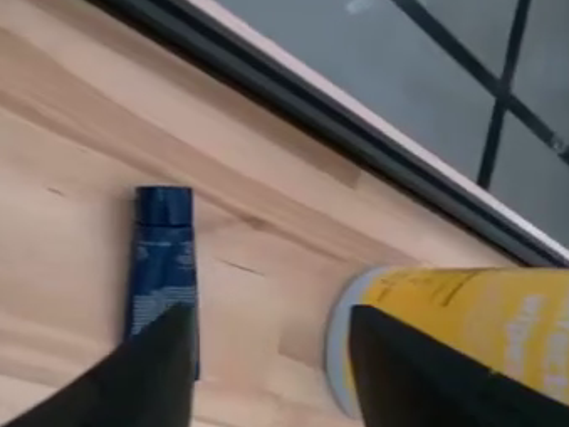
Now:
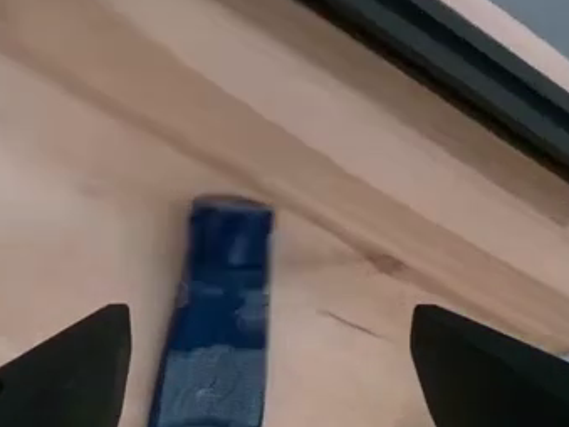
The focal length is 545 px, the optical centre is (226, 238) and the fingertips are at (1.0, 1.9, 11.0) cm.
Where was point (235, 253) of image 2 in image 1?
[172, 216]
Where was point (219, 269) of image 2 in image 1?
[164, 229]
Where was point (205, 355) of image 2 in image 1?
[159, 295]
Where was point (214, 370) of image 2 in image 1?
[165, 305]
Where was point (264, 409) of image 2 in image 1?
[199, 336]
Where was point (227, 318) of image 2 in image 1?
[173, 264]
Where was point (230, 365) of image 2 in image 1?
[177, 299]
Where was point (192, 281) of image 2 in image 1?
[144, 240]
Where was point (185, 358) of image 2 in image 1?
[146, 299]
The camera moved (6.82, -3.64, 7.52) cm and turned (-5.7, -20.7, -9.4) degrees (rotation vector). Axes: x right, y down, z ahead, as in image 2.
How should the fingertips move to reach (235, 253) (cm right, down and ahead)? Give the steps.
Same point in image 1: (172, 216)
Lens distortion: small
Without the rotation = (172, 216) rotated by (5.7, 20.7, 9.4) degrees = (381, 167)
Shift in x = 381 - 235 = 146 px
Pixels from centre = 381 - 226 = 155 px
Depth = (focal length · move right - pixels from centre · move ahead) / shift = (545 · 6.82 - 155 · 7.52) / 146 = (3716.9 - 1165.6) / 146 = 2551.3 / 146 = 17.5 cm
Right of the camera = (x - centre x) · depth / focal length = (235 - 226) · 17.5 / 545 = 0.3 cm
Down from the camera = (y - centre y) · depth / focal length = (253 - 238) · 17.5 / 545 = 0.5 cm
Offset = (right, down, depth) - fingertips = (0.3, 0.5, 17.5) - (1.0, 1.9, 11.0) = (-0.7, -1.4, 6.5) cm
Would closing now pinch that exact spot? no
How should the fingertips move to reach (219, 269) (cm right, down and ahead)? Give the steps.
Same point in image 1: (164, 229)
Lens distortion: small
Without the rotation = (164, 229) rotated by (5.7, 20.7, 9.4) degrees = (371, 179)
Shift in x = 371 - 219 = 152 px
Pixels from centre = 371 - 226 = 145 px
Depth = (focal length · move right - pixels from centre · move ahead) / shift = (545 · 6.82 - 145 · 7.52) / 152 = (3716.9 - 1090.4) / 152 = 2626.5 / 152 = 17.3 cm
Right of the camera = (x - centre x) · depth / focal length = (219 - 226) · 17.3 / 545 = -0.2 cm
Down from the camera = (y - centre y) · depth / focal length = (269 - 238) · 17.3 / 545 = 1.0 cm
Offset = (right, down, depth) - fingertips = (-0.2, 1.0, 17.3) - (1.0, 1.9, 11.0) = (-1.2, -0.9, 6.3) cm
Would closing now pinch that exact spot? no
